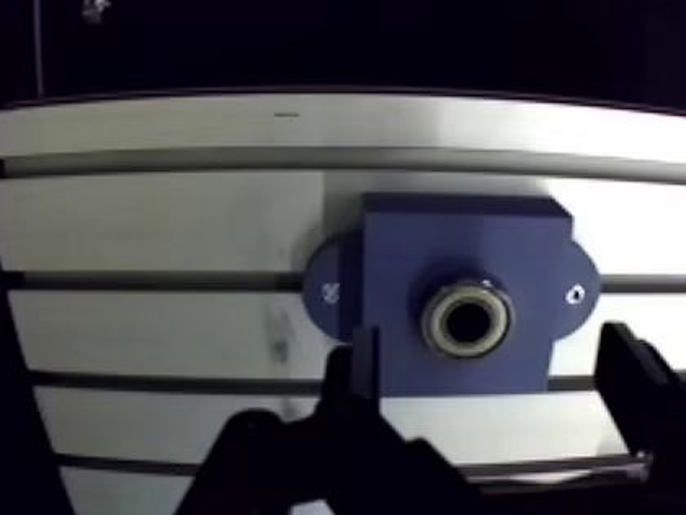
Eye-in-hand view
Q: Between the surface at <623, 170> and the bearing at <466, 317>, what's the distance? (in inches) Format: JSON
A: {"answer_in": 3.6}
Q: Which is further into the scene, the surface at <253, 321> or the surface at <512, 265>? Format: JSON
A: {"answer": "surface at <253, 321>"}
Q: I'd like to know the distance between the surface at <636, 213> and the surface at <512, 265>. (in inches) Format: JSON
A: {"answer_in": 2.6}
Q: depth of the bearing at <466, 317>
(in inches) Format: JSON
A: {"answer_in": 8.8}
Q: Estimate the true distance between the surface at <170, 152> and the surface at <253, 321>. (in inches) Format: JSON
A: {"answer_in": 3.0}
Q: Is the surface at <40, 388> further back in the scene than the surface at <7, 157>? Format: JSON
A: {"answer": true}
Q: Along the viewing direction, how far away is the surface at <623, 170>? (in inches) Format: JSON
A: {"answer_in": 9.3}
